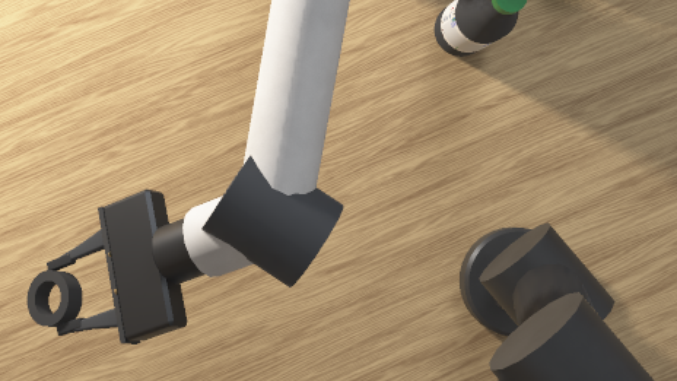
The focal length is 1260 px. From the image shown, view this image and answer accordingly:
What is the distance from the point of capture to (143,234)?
3.581 feet

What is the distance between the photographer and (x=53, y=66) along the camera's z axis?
4.477 ft

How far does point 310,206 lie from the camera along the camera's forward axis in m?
1.013

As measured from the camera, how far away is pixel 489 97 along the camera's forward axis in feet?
4.647

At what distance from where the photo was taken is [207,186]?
1382 mm

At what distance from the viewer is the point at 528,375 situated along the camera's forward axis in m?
0.945

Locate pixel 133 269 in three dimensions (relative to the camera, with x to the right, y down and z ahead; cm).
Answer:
(-17.8, 6.9, 109.2)

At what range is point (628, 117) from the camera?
1.433 m

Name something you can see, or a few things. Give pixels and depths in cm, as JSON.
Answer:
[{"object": "bottle", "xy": [479, 16], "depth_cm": 124.5}]

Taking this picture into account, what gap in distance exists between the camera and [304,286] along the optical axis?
139.2 centimetres
